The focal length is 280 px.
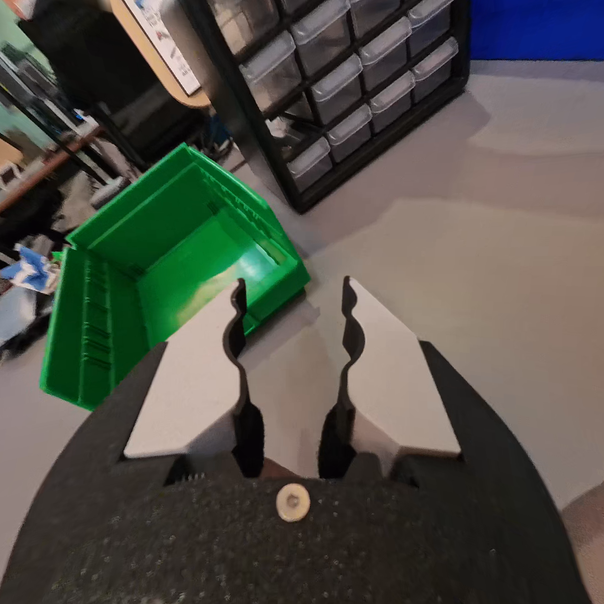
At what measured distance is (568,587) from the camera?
43 mm

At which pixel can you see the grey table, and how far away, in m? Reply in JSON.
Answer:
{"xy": [467, 265], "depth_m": 0.223}

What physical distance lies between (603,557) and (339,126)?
14.90 inches

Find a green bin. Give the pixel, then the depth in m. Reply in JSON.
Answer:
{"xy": [86, 322], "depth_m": 0.270}

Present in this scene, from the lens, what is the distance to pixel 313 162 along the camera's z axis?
31.8 centimetres

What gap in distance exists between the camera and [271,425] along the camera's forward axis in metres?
0.215

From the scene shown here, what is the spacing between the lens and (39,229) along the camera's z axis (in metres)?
2.365

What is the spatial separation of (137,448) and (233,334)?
0.045 meters

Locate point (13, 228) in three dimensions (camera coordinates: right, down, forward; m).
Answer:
(-2.147, -0.542, 2.036)

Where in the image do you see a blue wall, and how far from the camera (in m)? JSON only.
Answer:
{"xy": [546, 16], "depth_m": 0.300}

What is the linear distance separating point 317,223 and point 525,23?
311 millimetres

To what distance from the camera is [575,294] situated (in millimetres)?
181

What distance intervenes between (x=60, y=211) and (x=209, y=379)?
3.307 m

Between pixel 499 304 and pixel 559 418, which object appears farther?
pixel 499 304

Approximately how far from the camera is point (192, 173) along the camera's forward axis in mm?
406

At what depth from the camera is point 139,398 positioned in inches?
2.83

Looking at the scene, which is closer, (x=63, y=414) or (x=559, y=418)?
(x=559, y=418)

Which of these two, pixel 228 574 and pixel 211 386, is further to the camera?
pixel 211 386

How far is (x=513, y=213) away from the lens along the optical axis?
9.18 inches

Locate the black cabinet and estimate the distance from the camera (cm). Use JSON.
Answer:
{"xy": [339, 87], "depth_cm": 28.4}

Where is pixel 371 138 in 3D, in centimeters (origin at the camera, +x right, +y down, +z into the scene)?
(8.4, -20.1, 34.9)
